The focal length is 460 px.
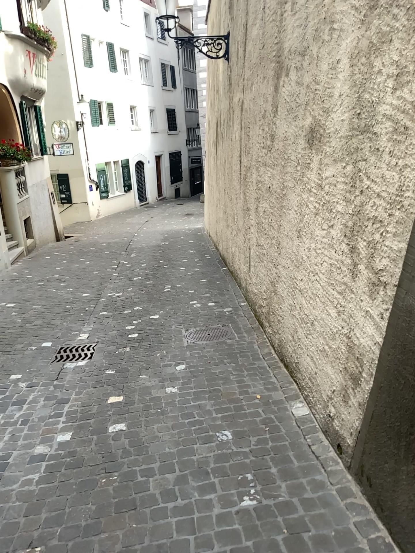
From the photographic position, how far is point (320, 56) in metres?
2.53

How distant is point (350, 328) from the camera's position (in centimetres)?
212

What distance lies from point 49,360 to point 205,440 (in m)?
2.14

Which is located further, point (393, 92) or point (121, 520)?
point (121, 520)

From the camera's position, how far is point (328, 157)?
2400 millimetres

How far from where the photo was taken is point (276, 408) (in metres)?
2.97

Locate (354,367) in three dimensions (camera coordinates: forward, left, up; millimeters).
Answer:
(2082, -669, -438)

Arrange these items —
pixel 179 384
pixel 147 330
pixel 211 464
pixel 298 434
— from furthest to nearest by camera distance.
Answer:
1. pixel 147 330
2. pixel 179 384
3. pixel 298 434
4. pixel 211 464

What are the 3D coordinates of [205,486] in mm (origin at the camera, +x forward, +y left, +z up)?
(2240, 6, -1050)

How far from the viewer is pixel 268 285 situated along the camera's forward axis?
161 inches

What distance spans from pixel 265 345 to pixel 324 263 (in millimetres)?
1887

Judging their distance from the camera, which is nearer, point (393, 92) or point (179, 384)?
point (393, 92)

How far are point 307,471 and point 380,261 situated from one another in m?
1.15

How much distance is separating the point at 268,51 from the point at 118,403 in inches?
121

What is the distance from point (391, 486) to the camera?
1.75m

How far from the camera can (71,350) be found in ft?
14.6

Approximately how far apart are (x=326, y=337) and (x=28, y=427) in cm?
200

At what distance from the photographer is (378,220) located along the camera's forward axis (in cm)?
184

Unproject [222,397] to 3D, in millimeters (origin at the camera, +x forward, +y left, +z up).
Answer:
(3205, -112, -886)

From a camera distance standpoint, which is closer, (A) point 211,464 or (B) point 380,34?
(B) point 380,34

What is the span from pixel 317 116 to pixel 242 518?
82.1 inches

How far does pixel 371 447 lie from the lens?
6.28 feet

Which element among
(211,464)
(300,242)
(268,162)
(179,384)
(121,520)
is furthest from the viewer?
(268,162)
